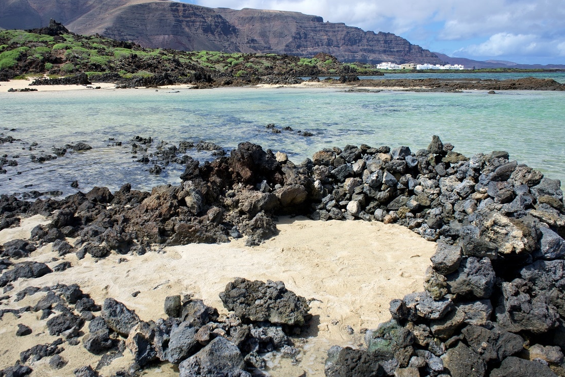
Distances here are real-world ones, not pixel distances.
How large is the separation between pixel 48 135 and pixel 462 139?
15.2 meters

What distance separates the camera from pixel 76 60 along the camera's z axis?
41.2m

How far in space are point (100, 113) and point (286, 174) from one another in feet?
54.4

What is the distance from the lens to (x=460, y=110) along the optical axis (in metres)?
21.9

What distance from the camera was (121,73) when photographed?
41.5 meters

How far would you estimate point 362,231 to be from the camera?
19.5ft

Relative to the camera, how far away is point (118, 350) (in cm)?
331

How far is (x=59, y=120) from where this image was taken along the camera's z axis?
56.5 ft

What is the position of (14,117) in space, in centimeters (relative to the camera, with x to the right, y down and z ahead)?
(-1316, -351, 1784)

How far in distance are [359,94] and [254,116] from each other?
17239 millimetres

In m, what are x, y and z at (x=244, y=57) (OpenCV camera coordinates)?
(-6.71, -23.11, 64.71)

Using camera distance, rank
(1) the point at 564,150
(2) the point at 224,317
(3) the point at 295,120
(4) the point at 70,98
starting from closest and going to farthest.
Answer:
(2) the point at 224,317, (1) the point at 564,150, (3) the point at 295,120, (4) the point at 70,98

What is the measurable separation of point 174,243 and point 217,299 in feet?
5.31

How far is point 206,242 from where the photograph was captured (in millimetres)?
5449

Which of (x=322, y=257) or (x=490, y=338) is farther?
(x=322, y=257)

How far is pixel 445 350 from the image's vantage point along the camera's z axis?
329cm

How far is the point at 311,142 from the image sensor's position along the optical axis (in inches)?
513

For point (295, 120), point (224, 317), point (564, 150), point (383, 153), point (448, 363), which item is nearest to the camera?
point (448, 363)

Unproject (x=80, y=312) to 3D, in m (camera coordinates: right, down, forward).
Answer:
(-2.08, 1.28, 3.75)

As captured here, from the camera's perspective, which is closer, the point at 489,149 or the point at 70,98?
the point at 489,149

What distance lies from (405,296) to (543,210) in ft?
7.16

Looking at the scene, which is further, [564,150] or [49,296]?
[564,150]

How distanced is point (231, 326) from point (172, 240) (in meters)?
2.24
